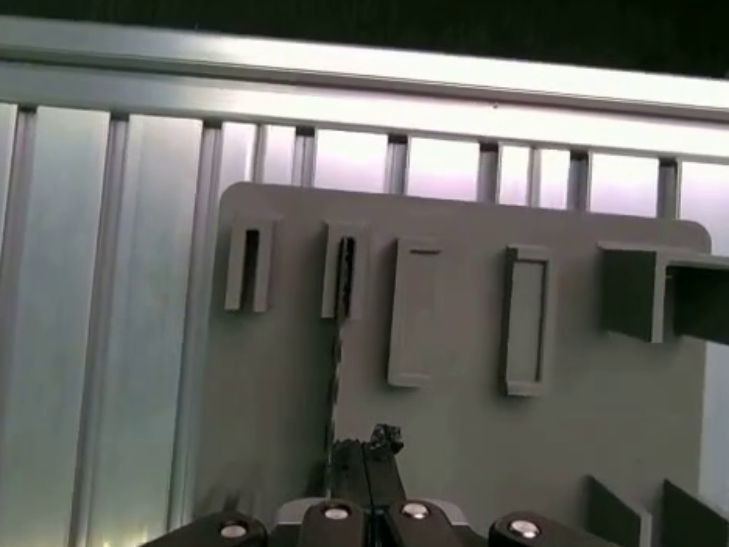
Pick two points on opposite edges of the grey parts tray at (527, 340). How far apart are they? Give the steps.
Physical size ≈ 20.7 cm
Edges: (208, 351), (701, 394)
Size in pixels = √((701 - 208)² + (394 - 351)²) = 495 px
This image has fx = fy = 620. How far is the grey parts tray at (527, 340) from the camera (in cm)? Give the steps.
Depth = focal length × physical size / size in pixels = 620 × 20.7 / 495 = 25.9 cm
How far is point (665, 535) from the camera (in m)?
0.247
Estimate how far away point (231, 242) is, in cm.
23.1
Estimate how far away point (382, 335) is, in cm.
25.3
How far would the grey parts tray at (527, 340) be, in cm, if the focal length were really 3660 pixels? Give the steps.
Depth = focal length × physical size / size in pixels = 3660 × 20.7 / 495 = 153.1 cm
